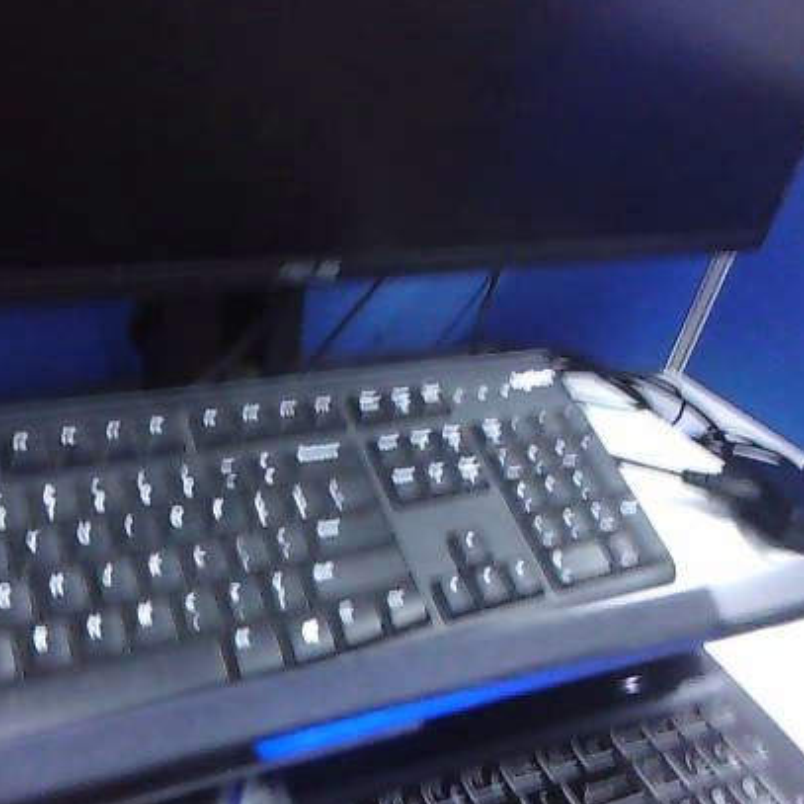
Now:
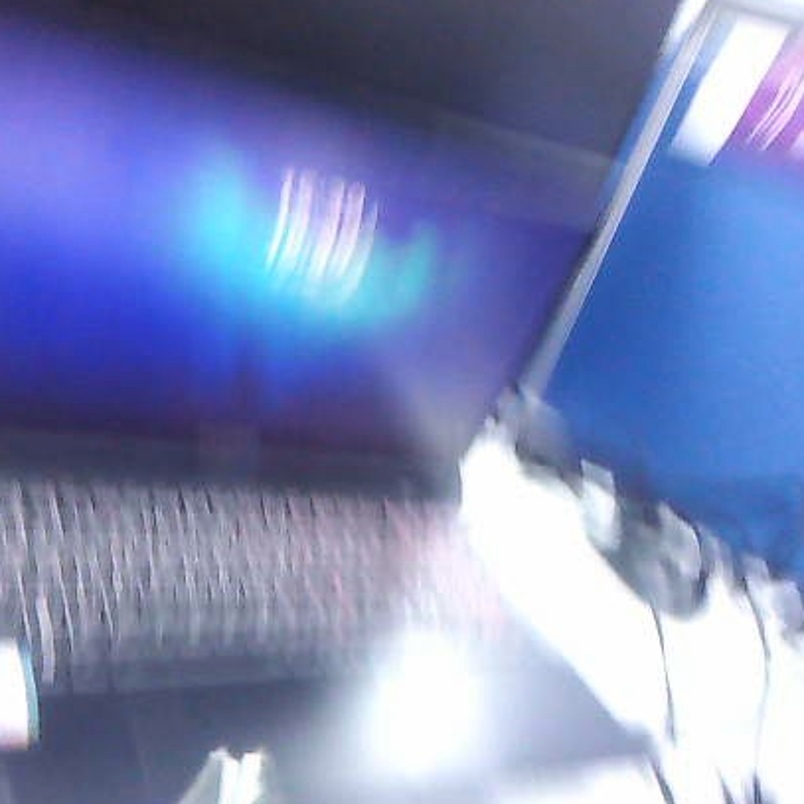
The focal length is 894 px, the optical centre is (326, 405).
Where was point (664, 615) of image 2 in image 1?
out of view
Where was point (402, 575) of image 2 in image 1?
out of view
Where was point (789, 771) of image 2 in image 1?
out of view
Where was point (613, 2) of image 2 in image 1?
out of view
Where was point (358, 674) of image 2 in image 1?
out of view
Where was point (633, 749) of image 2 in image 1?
out of view
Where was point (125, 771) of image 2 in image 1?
out of view
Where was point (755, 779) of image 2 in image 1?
out of view
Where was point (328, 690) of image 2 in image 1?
out of view
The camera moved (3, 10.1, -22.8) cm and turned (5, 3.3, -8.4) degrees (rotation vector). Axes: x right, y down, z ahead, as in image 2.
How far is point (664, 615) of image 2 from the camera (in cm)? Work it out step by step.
Match in image 1: out of view, so can't triangulate
Estimated depth ≈ 59.8 cm
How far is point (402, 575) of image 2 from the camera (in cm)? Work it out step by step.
Match in image 1: out of view, so can't triangulate
Estimated depth ≈ 50.4 cm
